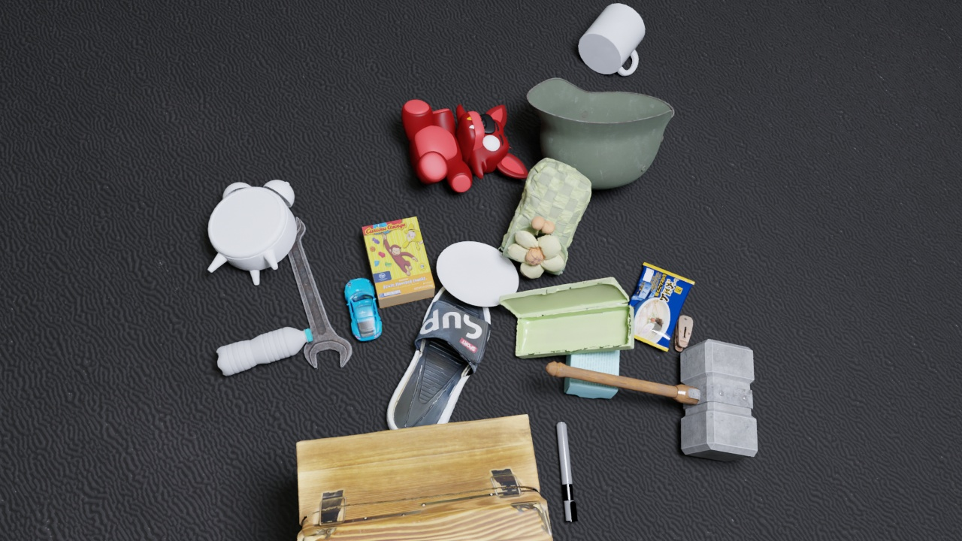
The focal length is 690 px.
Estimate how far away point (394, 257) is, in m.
1.079
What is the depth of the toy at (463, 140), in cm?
115.7
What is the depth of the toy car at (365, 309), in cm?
106.9
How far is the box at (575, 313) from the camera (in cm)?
101.8
